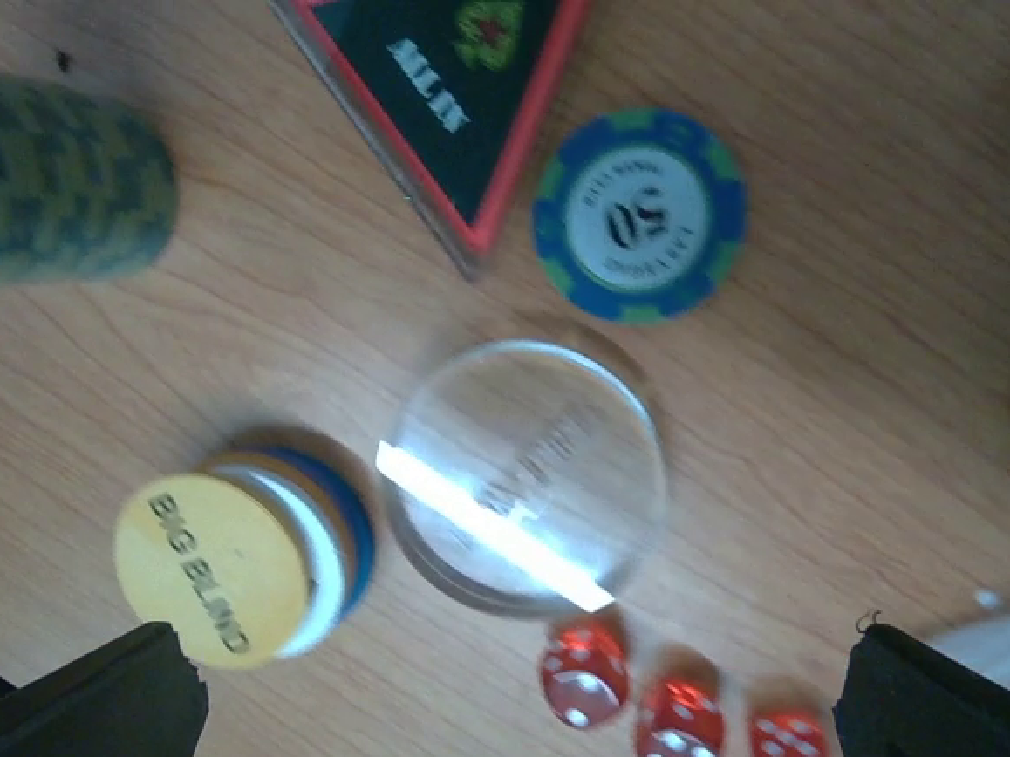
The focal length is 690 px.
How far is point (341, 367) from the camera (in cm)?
15.3
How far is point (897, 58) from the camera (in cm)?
11.7
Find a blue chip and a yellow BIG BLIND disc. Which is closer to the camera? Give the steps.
Blue chip: pixel (641, 208), depth ≈ 13.0 cm
Yellow BIG BLIND disc: pixel (211, 566), depth ≈ 15.0 cm
Depths: 13.0 < 15.0
Closer to the camera: blue chip
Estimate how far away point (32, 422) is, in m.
0.17
